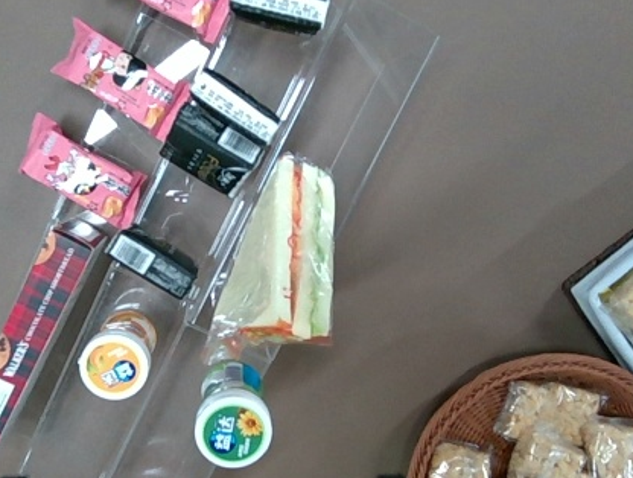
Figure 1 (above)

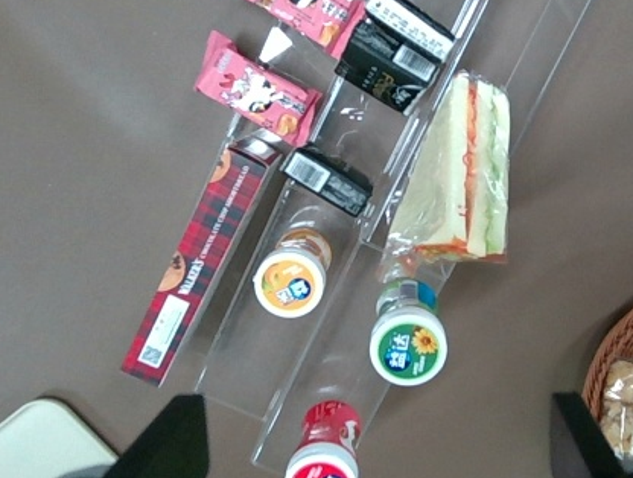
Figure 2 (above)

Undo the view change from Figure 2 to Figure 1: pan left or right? Left
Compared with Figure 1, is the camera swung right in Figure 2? No
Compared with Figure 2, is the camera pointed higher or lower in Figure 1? Higher
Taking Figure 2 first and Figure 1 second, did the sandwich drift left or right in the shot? Left
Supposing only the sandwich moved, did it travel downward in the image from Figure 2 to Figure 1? Yes
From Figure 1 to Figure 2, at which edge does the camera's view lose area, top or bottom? Top
